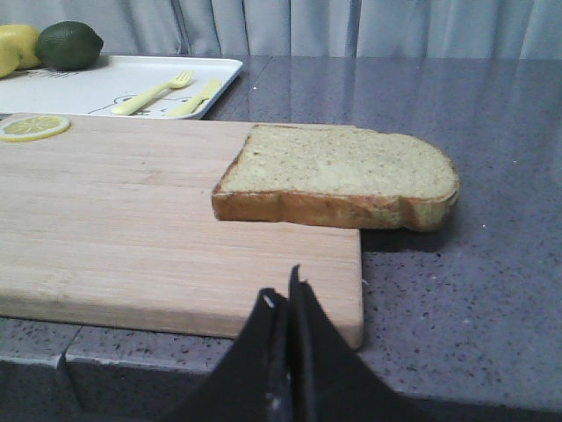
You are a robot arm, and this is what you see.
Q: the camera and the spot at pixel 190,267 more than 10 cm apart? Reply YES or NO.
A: YES
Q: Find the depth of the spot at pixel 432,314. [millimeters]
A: 208 mm
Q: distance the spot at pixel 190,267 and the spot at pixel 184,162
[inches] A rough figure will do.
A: 5 in
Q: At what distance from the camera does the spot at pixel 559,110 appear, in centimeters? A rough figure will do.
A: 47 cm
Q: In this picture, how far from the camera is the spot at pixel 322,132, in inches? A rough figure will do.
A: 13 in
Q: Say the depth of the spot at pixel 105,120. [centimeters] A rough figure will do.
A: 41 cm
